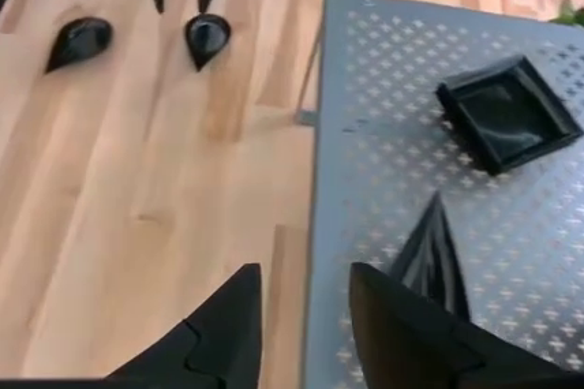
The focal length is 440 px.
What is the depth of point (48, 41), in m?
0.458
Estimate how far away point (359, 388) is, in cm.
20.6
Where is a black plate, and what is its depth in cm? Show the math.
Location: (513, 123)
Edges: (479, 69), (536, 157)
Span in pixels = √((536 − 479)² + (157 − 69)²) = 105 px
Real span ≈ 6.2 cm
Distance from the camera = focal length × real span / span in pixels = 440 × 6.2 / 105 = 26.0 cm
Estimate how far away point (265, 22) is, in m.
0.500
